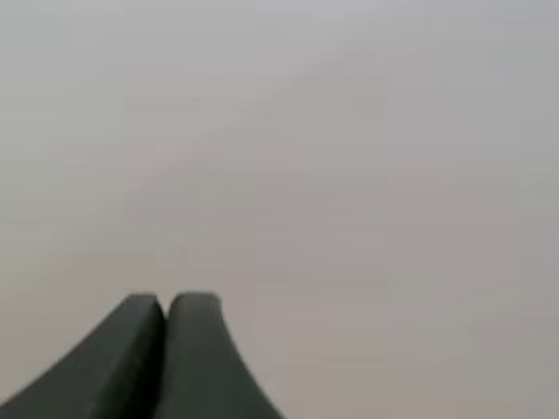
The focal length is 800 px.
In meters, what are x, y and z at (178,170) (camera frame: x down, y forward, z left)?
(-0.025, 0.506, 0.064)

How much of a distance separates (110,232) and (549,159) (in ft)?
0.918

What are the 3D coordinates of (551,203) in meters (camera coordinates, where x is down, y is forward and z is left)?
(-0.005, 0.497, -0.167)

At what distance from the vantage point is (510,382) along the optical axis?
53.9 cm

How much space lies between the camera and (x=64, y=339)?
552mm

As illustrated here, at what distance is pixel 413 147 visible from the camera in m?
0.491

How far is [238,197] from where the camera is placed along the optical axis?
0.509 metres

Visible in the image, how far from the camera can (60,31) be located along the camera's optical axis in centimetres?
47.9

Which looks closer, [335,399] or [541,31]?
[541,31]

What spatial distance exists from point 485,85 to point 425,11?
0.189 feet

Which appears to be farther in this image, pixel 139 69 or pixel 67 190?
pixel 67 190

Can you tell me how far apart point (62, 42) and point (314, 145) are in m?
0.168

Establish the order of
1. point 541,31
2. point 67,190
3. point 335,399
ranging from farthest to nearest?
point 335,399 → point 67,190 → point 541,31

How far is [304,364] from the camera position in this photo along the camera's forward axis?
54.5 cm

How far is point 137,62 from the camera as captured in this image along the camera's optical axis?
0.483 meters

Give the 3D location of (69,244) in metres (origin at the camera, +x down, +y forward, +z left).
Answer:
(0.022, 0.529, 0.138)

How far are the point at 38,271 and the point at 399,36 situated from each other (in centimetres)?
28.1

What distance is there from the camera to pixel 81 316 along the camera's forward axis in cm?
54.6

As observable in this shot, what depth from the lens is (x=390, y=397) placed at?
54.9 centimetres

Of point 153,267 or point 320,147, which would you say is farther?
point 153,267

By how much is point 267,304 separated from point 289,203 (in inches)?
2.82

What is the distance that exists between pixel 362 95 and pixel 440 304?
14.5cm

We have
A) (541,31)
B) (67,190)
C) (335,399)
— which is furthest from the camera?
(335,399)
